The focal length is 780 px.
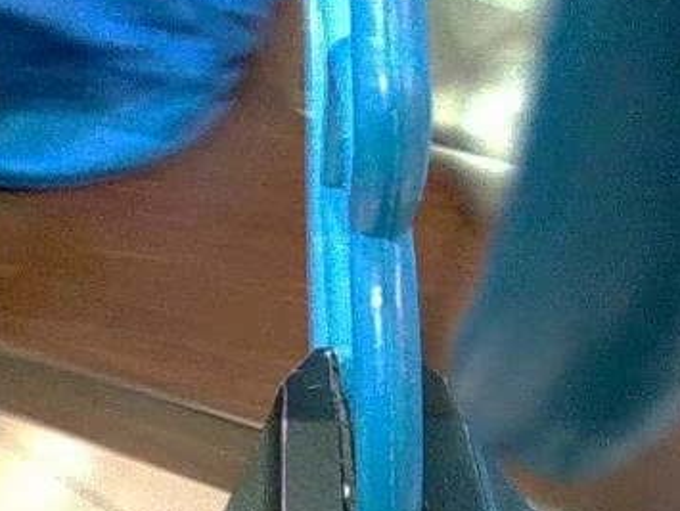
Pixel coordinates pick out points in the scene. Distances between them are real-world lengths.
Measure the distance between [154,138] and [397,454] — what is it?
0.845ft

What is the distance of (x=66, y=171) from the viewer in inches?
11.24

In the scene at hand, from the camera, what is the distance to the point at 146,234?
270 mm

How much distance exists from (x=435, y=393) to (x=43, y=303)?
0.191 m

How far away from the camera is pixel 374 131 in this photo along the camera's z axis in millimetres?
69

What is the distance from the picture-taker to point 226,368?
0.710ft

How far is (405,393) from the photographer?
0.070 meters

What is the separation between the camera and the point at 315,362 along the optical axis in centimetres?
9.5

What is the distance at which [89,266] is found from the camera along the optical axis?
0.853 ft

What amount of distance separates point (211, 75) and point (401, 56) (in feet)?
0.895

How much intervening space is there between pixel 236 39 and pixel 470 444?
30.6 cm

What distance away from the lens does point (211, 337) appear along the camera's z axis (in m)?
0.228

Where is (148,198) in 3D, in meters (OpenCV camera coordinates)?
(-0.071, -0.021, 0.285)

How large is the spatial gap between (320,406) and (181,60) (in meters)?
0.266

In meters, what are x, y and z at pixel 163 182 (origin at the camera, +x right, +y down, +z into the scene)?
(-0.067, -0.027, 0.291)

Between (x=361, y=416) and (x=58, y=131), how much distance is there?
0.862 ft

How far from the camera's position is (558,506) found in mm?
169

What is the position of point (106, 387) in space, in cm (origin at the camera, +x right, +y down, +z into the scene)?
(-6.7, 3.8, 22.0)
